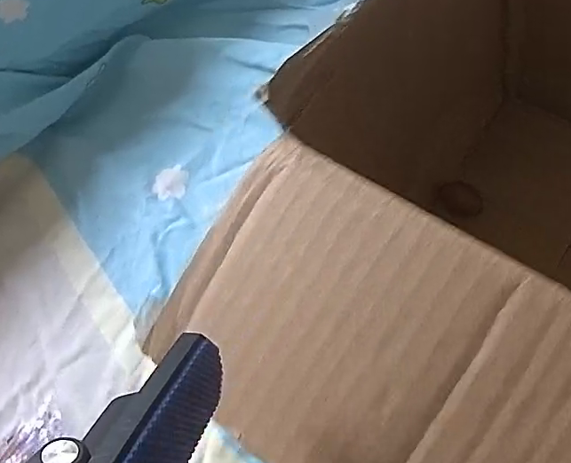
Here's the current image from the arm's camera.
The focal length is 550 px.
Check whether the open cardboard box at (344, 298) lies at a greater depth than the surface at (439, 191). No
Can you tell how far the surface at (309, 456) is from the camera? Approximately 5.3 in.
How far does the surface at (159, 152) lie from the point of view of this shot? Approximately 15.7 in.
